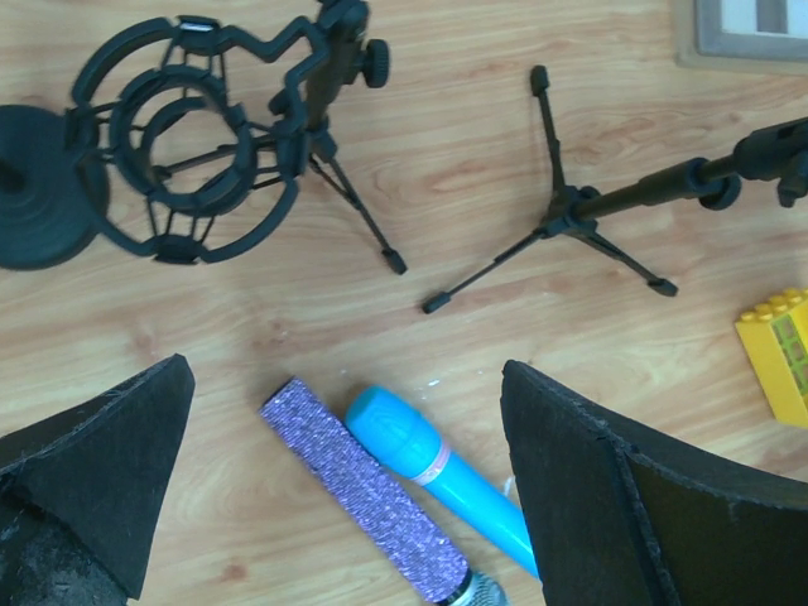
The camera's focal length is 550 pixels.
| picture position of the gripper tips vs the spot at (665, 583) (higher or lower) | higher |
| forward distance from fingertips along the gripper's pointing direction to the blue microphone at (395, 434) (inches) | 3.3 |
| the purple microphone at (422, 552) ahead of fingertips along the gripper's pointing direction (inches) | 0.9 |
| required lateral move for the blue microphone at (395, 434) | right |
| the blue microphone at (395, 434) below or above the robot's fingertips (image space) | below |
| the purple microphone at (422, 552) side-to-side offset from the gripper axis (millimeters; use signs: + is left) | -52 |
